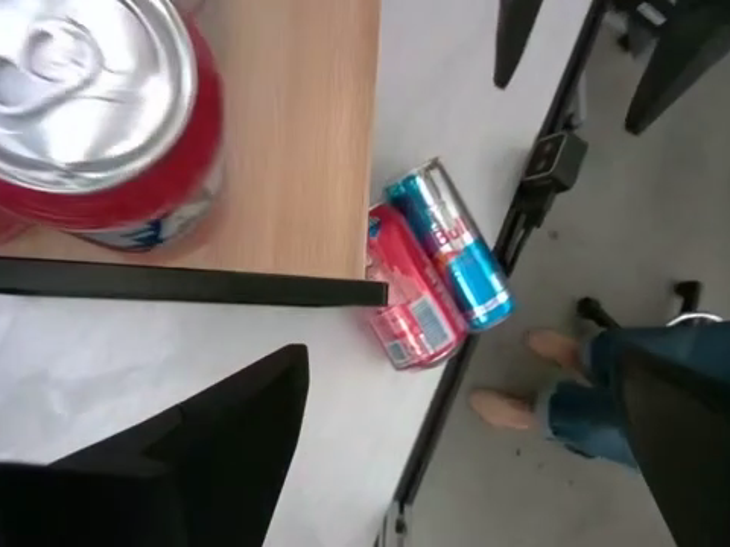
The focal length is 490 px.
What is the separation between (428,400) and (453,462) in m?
0.975

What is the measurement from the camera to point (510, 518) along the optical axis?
1.326m

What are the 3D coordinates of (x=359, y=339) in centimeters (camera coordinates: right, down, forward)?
(-0.3, 5.4, 40.1)

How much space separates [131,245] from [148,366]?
22.7cm

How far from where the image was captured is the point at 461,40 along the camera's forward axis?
0.437 metres

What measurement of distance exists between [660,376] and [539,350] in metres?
1.349

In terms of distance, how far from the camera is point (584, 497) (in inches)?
55.23

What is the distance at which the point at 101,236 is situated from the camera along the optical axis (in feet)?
0.447

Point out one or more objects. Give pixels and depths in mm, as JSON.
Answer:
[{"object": "red can", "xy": [72, 105], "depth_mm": 109}]

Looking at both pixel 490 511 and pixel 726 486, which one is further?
pixel 490 511

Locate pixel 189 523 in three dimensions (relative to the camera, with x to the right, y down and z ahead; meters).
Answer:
(-0.022, 0.032, 0.064)

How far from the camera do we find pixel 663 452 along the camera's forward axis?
81mm

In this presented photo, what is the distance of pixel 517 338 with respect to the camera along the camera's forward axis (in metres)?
1.358

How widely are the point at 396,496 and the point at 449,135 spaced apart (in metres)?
0.310

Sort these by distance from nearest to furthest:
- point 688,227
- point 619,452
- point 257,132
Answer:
point 257,132, point 619,452, point 688,227

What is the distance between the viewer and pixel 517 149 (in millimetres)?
446

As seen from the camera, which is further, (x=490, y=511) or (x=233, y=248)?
(x=490, y=511)

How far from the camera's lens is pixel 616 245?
1472 millimetres
